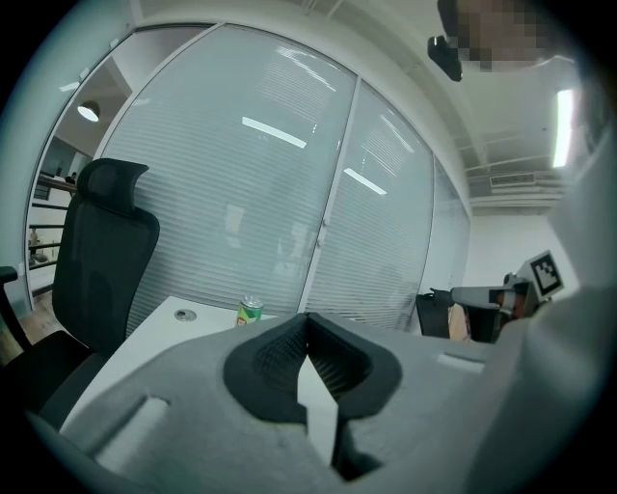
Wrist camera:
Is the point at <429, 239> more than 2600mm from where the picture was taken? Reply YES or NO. NO
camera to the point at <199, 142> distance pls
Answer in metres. 0.41m
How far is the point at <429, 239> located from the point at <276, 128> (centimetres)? 144cm
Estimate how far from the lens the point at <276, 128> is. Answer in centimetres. 53cm
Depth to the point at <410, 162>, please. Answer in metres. 0.93m
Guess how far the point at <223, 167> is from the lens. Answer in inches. 18in
